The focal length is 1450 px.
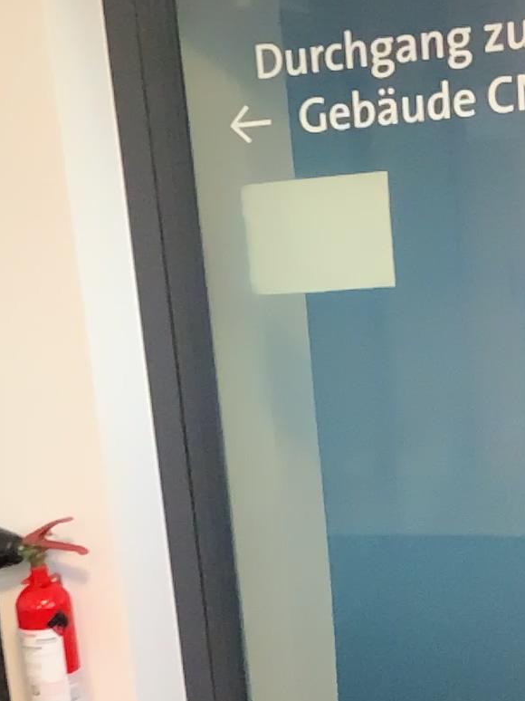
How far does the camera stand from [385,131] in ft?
8.76

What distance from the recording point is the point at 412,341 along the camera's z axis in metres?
2.72

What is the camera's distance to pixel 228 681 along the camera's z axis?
9.65ft

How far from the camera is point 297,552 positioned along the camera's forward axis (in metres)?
3.48

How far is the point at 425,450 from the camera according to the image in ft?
8.97

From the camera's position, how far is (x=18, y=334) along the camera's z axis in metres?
2.74

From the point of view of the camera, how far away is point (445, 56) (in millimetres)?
2590

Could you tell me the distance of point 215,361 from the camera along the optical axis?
3.41m

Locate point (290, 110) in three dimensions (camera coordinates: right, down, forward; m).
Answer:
(0.05, -0.44, 2.72)

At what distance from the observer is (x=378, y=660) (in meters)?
2.85
